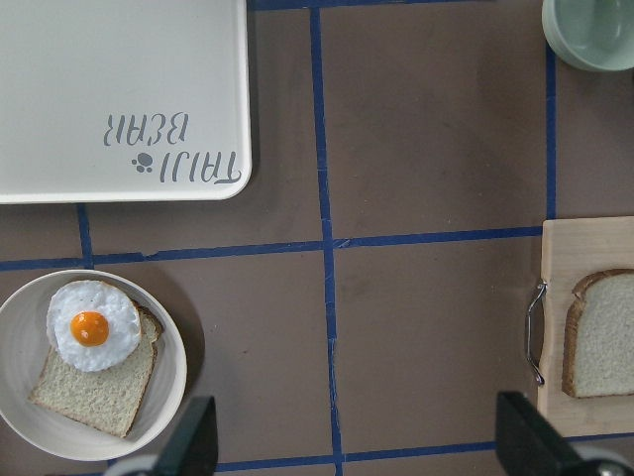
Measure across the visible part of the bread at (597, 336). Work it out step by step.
True size ≈ 13.1 cm
Opposite edges: (597, 273), (597, 396)
Size in pixels = 396 − 273 = 123 px
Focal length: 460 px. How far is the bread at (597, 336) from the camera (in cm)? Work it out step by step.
Depth = focal length × true size / size in pixels = 460 × 13.1 / 123 = 49.0 cm
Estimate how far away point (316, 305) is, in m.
0.482
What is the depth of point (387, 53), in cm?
45.2
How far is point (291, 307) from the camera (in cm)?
48.1
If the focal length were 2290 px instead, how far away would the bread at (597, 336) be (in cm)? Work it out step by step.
Depth = focal length × true size / size in pixels = 2290 × 13.1 / 123 = 243.9 cm
